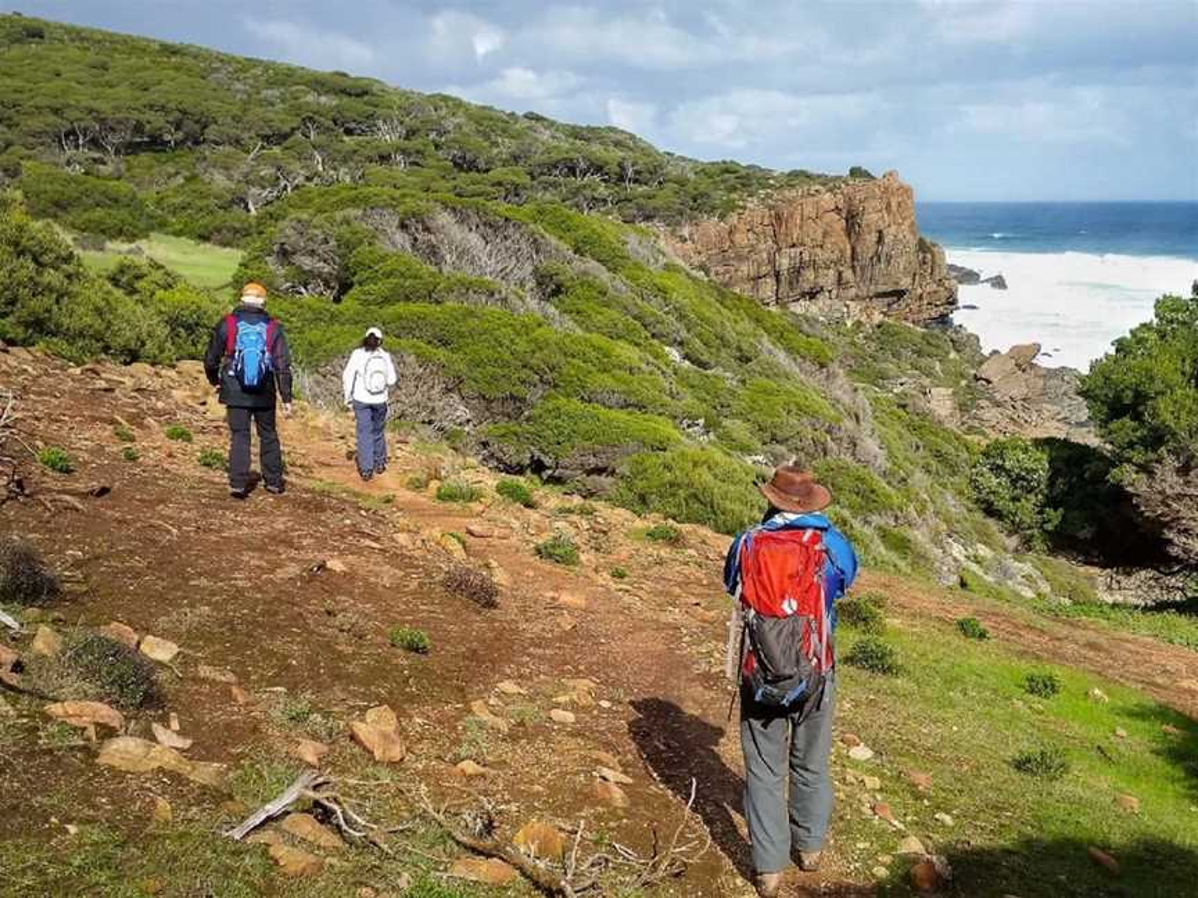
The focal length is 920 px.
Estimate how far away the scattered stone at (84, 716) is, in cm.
431.2
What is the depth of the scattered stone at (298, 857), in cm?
372.1
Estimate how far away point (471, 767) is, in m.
4.94
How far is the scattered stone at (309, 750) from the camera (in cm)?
461.3
